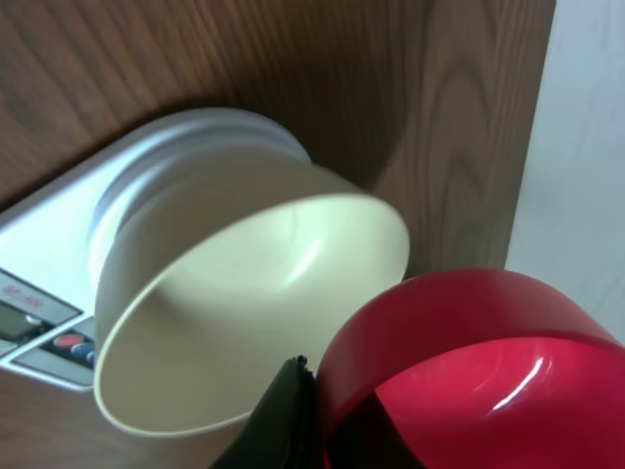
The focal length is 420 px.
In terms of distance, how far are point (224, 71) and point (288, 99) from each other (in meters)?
0.05

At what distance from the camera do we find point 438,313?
7.5 centimetres

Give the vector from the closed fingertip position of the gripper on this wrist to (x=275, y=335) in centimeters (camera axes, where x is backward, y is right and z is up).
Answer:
(-19.3, -2.7, -3.5)

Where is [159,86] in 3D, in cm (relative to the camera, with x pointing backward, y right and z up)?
(-21.1, -7.6, 7.3)

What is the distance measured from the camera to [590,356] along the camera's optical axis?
0.287 feet

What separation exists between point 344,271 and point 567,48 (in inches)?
10.81

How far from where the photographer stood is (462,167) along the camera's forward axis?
41.3cm

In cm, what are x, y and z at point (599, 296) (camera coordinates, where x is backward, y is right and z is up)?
(-52.5, 36.6, -7.9)

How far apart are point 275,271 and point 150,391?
0.11m

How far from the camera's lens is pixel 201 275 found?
0.854 ft

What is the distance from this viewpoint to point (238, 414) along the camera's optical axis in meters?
0.26

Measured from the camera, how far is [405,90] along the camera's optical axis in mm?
302

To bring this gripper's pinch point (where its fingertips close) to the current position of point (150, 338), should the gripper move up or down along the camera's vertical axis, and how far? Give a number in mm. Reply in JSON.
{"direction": "down", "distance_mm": 24}

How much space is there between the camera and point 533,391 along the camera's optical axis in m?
0.10

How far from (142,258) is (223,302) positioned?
0.12 meters

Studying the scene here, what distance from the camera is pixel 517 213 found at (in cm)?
56.5

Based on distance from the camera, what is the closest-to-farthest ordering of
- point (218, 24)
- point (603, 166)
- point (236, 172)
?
1. point (236, 172)
2. point (218, 24)
3. point (603, 166)

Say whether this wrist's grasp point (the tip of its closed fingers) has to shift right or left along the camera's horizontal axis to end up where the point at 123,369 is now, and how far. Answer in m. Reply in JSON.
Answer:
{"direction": "left", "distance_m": 0.092}

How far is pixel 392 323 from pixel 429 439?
4.3cm

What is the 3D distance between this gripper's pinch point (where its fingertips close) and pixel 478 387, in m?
0.04

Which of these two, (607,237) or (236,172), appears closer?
(236,172)

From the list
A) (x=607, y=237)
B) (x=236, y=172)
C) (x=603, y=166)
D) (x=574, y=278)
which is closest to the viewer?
(x=236, y=172)

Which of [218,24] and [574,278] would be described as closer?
[218,24]

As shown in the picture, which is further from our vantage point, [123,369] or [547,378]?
[123,369]

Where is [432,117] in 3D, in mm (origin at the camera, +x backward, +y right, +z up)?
(-339, 97, 94)

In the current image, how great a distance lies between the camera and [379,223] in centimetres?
21.8

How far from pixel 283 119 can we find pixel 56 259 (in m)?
0.15
